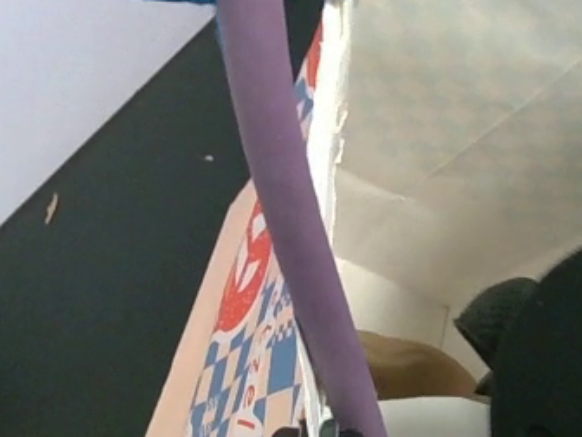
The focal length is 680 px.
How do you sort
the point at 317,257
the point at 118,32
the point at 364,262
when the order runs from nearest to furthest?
the point at 317,257
the point at 364,262
the point at 118,32

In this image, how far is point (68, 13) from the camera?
69.1 cm

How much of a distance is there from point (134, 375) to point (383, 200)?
0.911 feet

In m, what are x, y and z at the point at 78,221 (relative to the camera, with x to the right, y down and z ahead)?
(-0.200, 0.003, 0.648)

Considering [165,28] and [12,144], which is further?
[165,28]

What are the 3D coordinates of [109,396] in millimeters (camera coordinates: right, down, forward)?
(-134, 132, 505)

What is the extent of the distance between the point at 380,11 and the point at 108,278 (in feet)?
1.367

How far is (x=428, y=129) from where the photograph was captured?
28.0 centimetres

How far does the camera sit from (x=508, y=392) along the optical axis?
0.322 ft

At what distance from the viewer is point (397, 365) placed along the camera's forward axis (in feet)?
1.124

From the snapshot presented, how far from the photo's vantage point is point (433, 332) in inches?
14.41

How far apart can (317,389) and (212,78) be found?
0.680 metres

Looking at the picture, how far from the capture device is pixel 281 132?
0.081 metres

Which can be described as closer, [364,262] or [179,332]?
[364,262]

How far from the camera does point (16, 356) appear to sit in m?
0.557

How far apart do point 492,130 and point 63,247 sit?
46.5 cm

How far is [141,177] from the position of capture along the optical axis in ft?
2.186

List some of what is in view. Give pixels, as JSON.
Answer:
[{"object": "purple cable", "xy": [279, 155]}]
